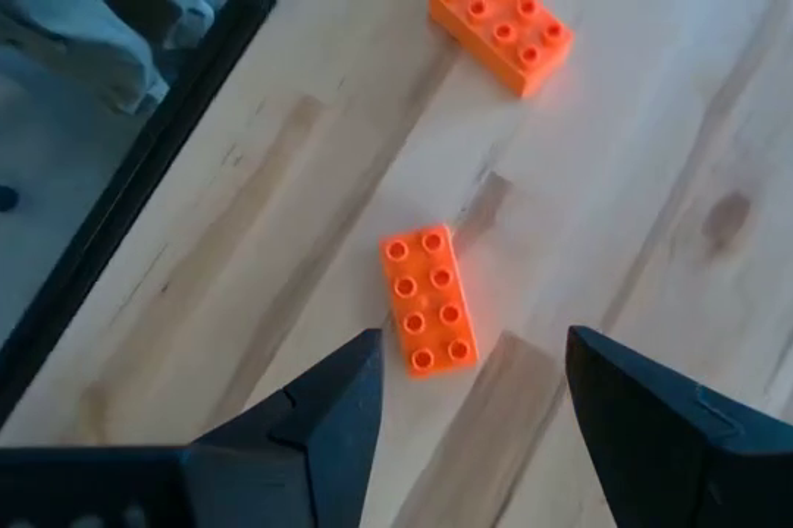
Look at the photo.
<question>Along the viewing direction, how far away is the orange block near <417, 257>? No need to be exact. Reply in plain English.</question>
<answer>Somewhere near 8 inches.</answer>
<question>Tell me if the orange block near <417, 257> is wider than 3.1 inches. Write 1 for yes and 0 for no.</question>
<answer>0</answer>
